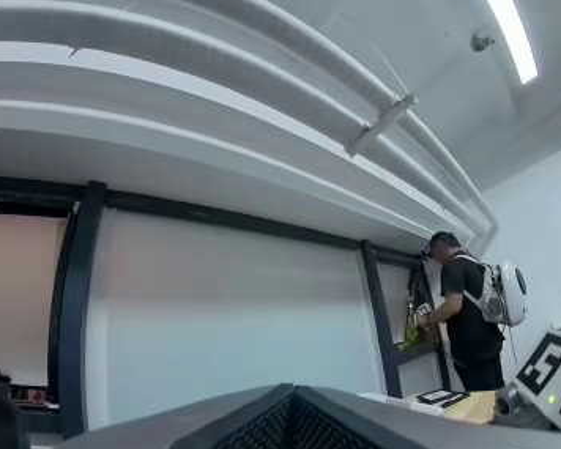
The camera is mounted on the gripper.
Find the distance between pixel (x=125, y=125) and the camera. 82 cm.
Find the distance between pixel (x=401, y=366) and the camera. 141 cm.
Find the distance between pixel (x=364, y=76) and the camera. 88 cm.
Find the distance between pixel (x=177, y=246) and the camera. 107 cm.
